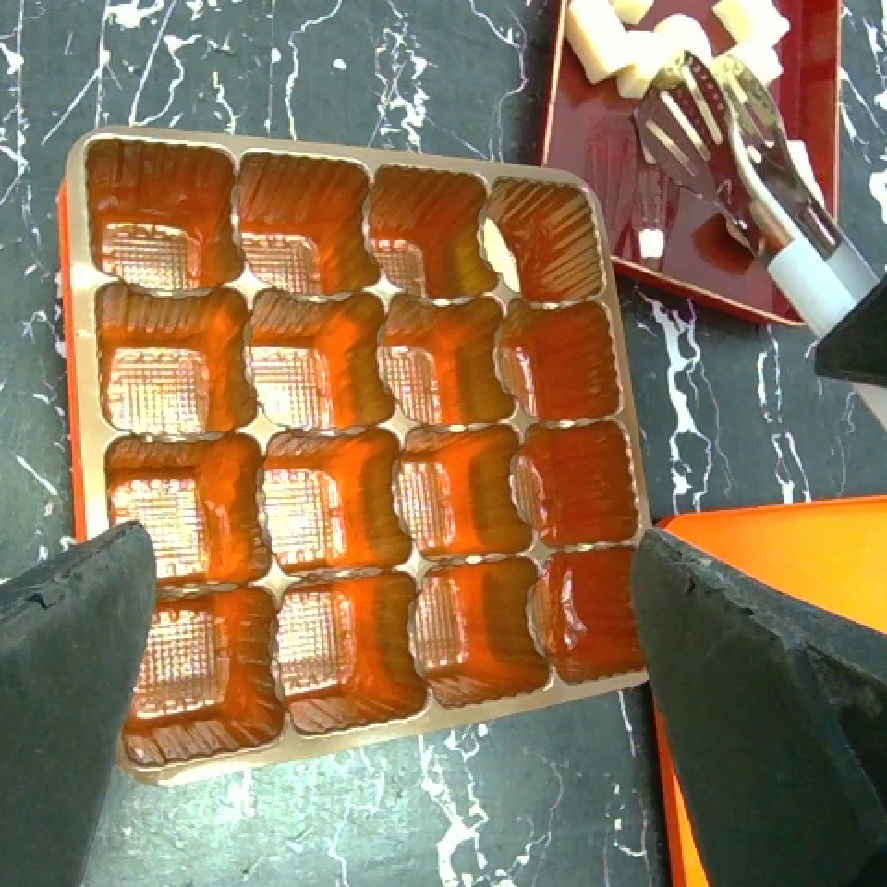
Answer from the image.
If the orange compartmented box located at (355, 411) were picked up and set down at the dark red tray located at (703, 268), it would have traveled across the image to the right.
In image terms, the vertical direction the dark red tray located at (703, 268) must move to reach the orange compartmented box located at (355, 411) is down.
